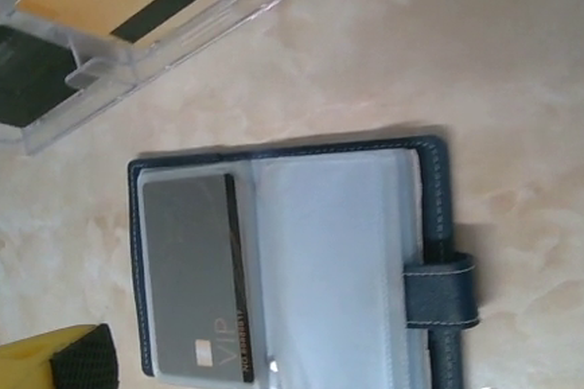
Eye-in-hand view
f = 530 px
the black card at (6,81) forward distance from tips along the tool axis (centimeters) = 17.0
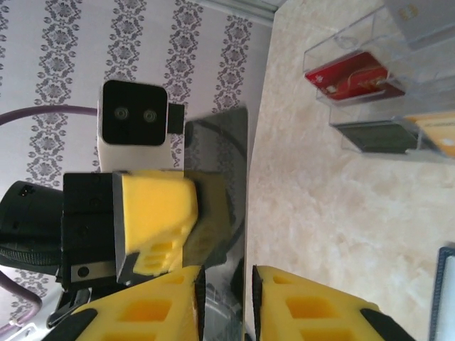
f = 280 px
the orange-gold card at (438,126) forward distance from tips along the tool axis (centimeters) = 12.8
